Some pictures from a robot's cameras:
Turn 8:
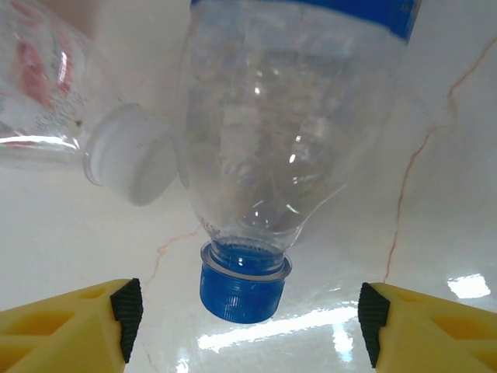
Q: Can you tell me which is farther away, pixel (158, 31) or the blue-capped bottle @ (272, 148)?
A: Pixel (158, 31)
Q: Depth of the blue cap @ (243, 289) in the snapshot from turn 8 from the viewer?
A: 97 millimeters
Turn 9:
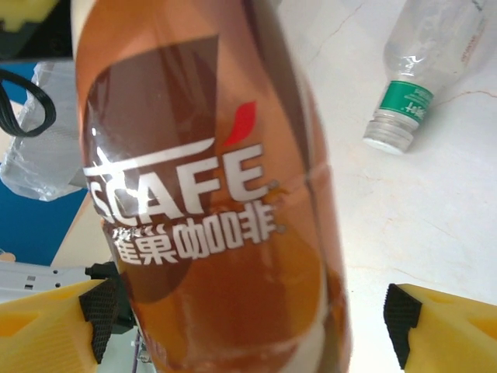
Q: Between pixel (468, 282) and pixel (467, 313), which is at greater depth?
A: Pixel (468, 282)
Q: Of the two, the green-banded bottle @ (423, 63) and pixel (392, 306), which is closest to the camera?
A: Pixel (392, 306)
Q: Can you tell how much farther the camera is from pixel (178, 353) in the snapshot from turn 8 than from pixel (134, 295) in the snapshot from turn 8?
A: 70 millimeters
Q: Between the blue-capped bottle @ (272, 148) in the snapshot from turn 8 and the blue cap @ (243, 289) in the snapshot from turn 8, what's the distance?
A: 45 millimeters
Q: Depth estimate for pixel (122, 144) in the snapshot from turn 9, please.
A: 76 millimeters
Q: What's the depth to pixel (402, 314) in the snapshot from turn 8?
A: 71 millimeters
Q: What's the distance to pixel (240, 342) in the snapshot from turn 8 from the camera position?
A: 147 millimeters
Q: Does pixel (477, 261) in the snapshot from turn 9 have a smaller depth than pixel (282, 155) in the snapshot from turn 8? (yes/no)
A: No
